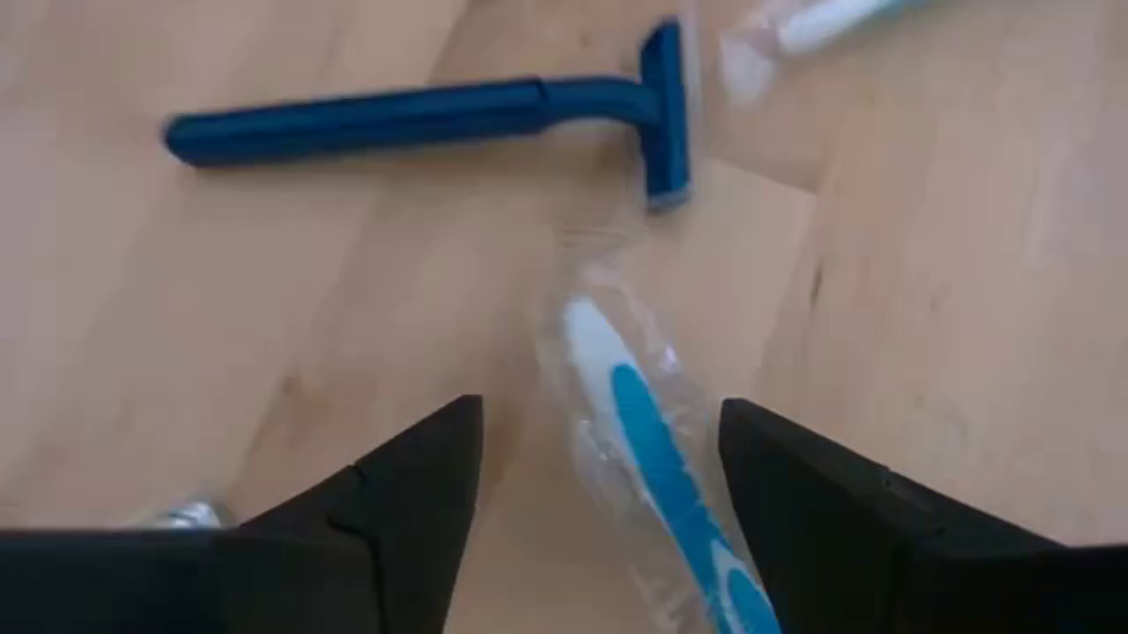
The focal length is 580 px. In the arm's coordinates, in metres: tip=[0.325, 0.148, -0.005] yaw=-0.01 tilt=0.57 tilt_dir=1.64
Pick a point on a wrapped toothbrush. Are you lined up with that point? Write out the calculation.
Wrapped toothbrush: at (656, 448)
Where the gripper would land: (613, 418)
Offset right in the picture ~ 0.008 m
Offset up in the picture ~ -0.005 m
Picture right, in the arm's axes = (cos(yaw), sin(yaw)) = (cos(-0.01), sin(-0.01)) = (1.000, -0.010)
Picture up, in the arm's axes = (-sin(yaw), cos(yaw)) = (0.010, 1.000)
Move = offset right * picture right + offset up * picture up = 0.008 * (1.000, -0.010) + (-0.005) * (0.010, 1.000) = (0.008, -0.005) m
Target = tip + move = (0.325, 0.148) + (0.008, -0.005) = (0.333, 0.143) m
Length of the move = sqrt(0.008**2 + (-0.005)**2) = 0.009 m
Lined up (within 0.02 m)? 0.009 < 0.02, so yes
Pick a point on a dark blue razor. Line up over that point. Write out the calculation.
Dark blue razor: at (432, 120)
Where the gripper would land: (613, 418)
Offset right in the picture ~ -0.036 m
Offset up in the picture ~ 0.060 m
Picture right, in the arm's axes = (cos(yaw), sin(yaw)) = (cos(-0.01), sin(-0.01)) = (1.000, -0.010)
Picture up, in the arm's axes = (-sin(yaw), cos(yaw)) = (0.010, 1.000)
Move = offset right * picture right + offset up * picture up = -0.036 * (1.000, -0.010) + 0.060 * (0.010, 1.000) = (-0.035, 0.060) m
Target = tip + move = (0.325, 0.148) + (-0.035, 0.060) = (0.290, 0.208) m
Length of the move = sqrt((-0.035)**2 + 0.060**2) = 0.069 m
Already lined up (within 0.02 m)? 0.069 >= 0.02, so no
